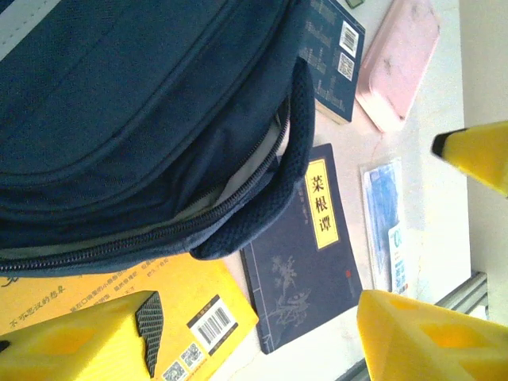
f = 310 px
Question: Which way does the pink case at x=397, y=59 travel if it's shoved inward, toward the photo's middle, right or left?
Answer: left

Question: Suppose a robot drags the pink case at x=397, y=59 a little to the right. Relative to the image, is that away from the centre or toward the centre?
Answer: away from the centre

